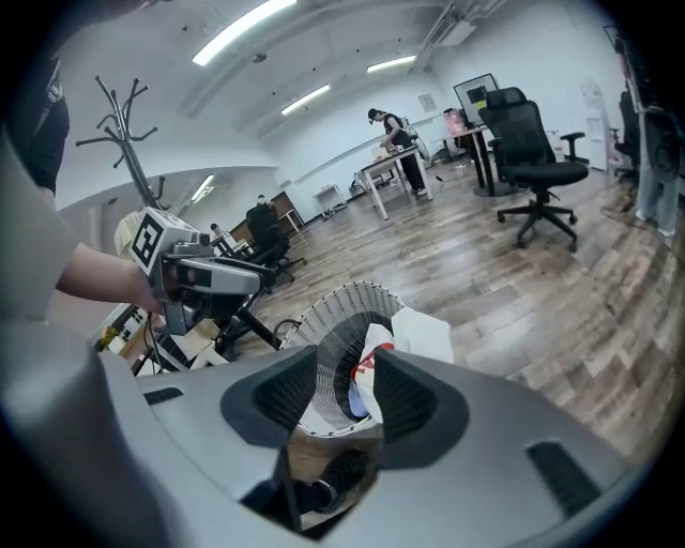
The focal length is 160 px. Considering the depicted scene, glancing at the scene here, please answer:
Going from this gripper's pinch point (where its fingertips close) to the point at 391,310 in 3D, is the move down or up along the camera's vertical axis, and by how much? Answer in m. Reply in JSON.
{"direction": "down", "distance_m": 0.065}

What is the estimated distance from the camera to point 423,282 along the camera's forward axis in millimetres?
950

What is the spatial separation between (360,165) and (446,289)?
15.934 feet

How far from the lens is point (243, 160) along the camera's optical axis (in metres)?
2.811

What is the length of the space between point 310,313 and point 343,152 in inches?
202.90

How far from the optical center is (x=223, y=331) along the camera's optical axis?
1047 mm

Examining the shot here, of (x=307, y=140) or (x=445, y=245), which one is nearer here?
(x=445, y=245)

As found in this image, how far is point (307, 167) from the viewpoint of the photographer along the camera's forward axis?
173.50 inches

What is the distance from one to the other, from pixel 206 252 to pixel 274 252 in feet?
5.759

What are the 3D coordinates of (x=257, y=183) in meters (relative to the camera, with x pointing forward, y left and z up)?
(4.633, 2.950, 2.991)

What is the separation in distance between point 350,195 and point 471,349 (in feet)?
16.995

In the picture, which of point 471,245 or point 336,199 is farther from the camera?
point 336,199

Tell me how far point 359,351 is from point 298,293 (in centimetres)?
109.7

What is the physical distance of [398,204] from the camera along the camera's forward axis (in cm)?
240.0

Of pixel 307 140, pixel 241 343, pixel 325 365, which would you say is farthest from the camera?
pixel 307 140

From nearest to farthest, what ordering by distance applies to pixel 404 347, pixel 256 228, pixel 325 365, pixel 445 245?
1. pixel 404 347
2. pixel 325 365
3. pixel 445 245
4. pixel 256 228

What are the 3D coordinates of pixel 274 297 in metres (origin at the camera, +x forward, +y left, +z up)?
(1.849, 0.855, -0.294)

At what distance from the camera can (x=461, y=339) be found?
57.7cm

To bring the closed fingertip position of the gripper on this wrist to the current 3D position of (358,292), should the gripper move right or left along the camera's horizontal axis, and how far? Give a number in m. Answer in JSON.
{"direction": "right", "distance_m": 0.052}

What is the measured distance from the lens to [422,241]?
4.260ft

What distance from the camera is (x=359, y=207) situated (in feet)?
12.043

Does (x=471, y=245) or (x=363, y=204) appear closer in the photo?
(x=471, y=245)

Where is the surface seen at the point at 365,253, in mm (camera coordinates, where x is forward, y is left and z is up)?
(1624, -204, 198)

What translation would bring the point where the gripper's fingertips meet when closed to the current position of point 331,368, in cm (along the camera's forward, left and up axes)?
(48.5, 5.0, -33.2)

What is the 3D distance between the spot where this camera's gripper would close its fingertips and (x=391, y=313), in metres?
0.415

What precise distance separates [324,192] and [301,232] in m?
1.515

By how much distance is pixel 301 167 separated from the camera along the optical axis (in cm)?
440.1
